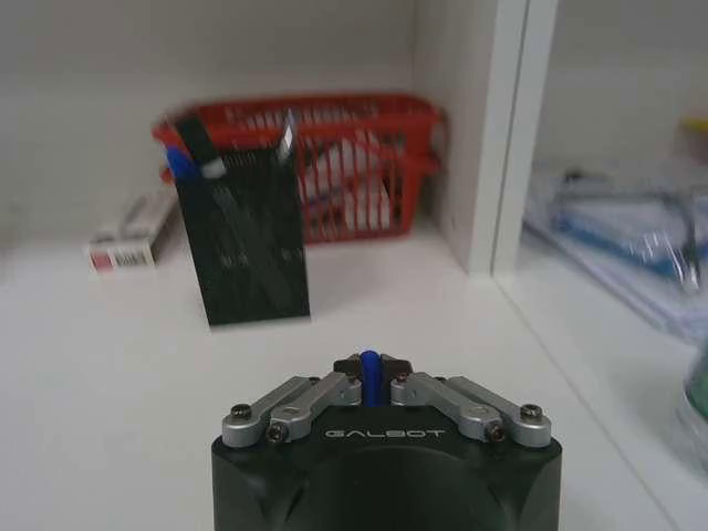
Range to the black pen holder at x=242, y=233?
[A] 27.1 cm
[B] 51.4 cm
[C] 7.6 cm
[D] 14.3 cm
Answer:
[A]
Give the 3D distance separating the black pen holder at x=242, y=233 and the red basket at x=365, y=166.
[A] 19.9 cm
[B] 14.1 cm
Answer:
[B]
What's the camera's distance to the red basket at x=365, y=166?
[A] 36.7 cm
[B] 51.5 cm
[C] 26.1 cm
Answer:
[A]
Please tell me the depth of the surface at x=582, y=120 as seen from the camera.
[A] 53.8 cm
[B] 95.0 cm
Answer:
[A]
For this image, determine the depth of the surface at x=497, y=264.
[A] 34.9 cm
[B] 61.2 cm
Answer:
[A]
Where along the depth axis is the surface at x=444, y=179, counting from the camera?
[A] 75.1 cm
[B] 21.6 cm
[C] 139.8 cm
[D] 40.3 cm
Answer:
[D]
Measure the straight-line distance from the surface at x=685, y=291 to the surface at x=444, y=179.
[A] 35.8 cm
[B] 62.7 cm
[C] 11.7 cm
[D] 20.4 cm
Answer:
[D]
